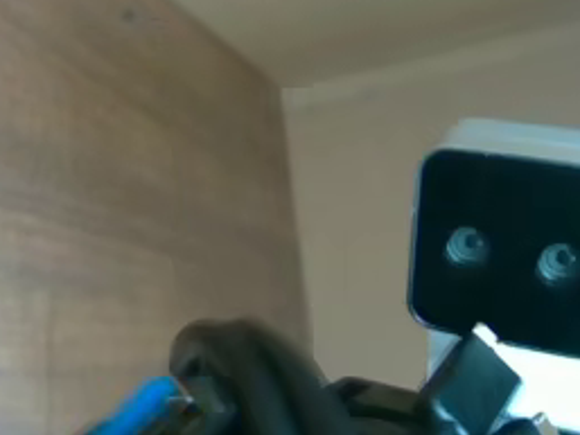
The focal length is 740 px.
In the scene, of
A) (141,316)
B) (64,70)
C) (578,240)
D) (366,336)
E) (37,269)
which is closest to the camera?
(578,240)

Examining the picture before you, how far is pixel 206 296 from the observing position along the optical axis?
657mm

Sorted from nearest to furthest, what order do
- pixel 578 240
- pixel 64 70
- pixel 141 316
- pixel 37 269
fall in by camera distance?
pixel 578 240 → pixel 37 269 → pixel 64 70 → pixel 141 316

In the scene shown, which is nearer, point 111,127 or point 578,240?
point 578,240

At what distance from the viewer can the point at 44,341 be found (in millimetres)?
451

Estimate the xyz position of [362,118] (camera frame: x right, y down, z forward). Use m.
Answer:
(0.090, -0.124, 0.908)

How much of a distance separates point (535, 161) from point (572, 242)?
1.8 centimetres

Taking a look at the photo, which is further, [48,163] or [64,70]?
[64,70]

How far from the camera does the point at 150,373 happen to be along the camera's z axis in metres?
0.55

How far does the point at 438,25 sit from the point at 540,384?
717 mm

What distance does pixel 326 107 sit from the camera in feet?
3.03

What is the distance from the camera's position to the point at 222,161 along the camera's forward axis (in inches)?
29.12

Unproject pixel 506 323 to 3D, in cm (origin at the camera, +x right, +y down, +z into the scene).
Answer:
(4.5, 2.2, 15.2)

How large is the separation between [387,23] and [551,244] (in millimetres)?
693

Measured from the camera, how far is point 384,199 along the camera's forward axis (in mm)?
884

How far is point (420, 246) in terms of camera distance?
15.3cm

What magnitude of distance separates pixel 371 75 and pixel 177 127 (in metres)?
0.33

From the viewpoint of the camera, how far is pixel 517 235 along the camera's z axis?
5.72 inches

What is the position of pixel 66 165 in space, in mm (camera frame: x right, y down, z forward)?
(-152, -36, 503)

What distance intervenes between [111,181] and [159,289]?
96 mm

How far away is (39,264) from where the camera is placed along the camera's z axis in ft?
1.51

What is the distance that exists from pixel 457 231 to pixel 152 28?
0.55m

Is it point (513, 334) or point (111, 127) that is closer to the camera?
point (513, 334)
